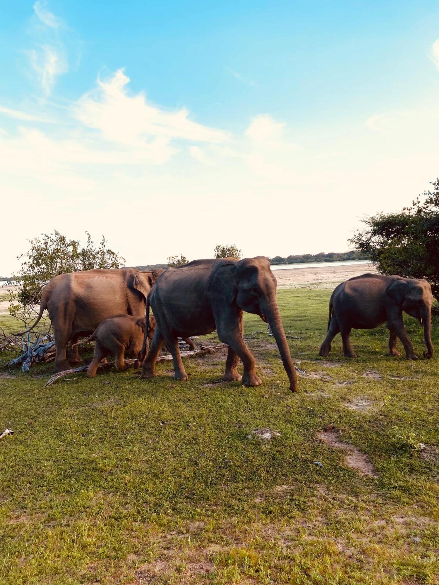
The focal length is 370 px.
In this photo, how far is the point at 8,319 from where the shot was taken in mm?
19688

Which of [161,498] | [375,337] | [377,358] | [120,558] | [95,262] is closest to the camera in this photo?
[120,558]

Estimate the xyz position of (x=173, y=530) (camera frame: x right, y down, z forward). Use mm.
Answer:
(-356, 1853, 2873)

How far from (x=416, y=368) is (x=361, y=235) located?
10.6 m

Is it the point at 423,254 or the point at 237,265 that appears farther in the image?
the point at 423,254

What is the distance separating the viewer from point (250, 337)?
11.4m

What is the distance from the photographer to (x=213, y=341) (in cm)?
1138

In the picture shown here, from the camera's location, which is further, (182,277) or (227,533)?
(182,277)

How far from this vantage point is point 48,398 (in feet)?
20.7

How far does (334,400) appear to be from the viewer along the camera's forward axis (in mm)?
5492

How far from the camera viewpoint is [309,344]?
977 cm

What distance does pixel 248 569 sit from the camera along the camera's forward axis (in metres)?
2.41

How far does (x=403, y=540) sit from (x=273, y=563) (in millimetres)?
961

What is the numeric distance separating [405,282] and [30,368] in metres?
8.84

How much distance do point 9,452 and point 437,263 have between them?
12.4 meters

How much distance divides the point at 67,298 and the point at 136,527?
6.03 meters

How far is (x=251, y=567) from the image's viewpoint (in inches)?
96.0

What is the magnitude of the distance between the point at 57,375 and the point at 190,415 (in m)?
3.67

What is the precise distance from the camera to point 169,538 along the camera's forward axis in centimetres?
279

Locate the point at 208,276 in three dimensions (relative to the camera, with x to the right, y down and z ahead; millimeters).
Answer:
(-202, -289, 6820)

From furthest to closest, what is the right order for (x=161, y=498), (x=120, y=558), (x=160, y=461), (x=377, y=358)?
(x=377, y=358) → (x=160, y=461) → (x=161, y=498) → (x=120, y=558)

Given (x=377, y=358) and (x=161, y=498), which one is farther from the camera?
(x=377, y=358)

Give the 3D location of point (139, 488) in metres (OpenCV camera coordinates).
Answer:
(-0.74, 1.82, 3.43)
